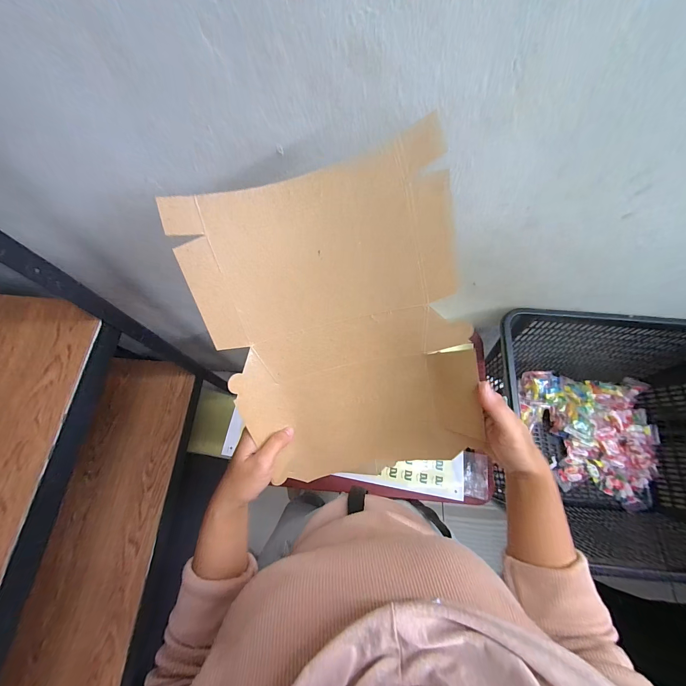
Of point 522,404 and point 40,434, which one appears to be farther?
point 522,404

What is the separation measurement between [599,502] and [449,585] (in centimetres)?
83.0

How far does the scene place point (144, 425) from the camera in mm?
811

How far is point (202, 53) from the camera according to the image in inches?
9.83

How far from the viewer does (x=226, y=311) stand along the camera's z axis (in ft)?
0.94

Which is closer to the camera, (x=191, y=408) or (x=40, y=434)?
(x=40, y=434)

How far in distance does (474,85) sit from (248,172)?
0.25m

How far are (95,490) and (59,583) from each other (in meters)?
0.18

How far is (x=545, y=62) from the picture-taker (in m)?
0.23

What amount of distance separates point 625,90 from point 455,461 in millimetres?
582

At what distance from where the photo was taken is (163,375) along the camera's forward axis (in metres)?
0.85

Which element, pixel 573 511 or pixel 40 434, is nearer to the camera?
pixel 40 434

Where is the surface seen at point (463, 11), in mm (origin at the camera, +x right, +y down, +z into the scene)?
(86, -238, 213)

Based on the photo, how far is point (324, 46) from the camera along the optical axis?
9.37 inches

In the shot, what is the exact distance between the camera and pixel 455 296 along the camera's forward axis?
568 millimetres

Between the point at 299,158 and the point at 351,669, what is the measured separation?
17.03 inches

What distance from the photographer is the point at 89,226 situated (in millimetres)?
535

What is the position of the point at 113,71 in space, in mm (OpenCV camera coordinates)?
(-210, -248, 271)

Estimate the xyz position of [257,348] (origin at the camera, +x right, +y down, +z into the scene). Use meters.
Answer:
(-0.087, 0.006, 0.301)

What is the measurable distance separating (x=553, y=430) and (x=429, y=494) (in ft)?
1.49

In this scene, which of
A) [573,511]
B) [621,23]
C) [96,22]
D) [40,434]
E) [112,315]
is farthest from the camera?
[573,511]

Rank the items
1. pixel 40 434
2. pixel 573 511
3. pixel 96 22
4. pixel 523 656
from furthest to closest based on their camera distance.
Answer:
1. pixel 573 511
2. pixel 40 434
3. pixel 96 22
4. pixel 523 656

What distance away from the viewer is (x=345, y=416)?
35.3 centimetres
